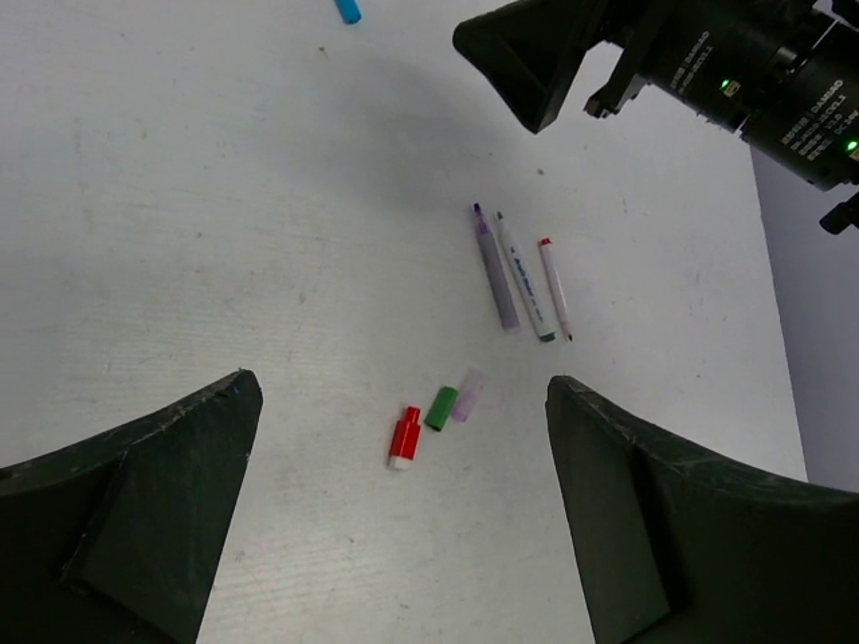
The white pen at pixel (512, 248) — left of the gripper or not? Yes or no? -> No
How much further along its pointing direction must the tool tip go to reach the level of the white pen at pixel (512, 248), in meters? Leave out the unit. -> 0.234
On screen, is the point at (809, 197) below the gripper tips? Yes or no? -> No
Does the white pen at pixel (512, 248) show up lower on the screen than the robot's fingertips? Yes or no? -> No
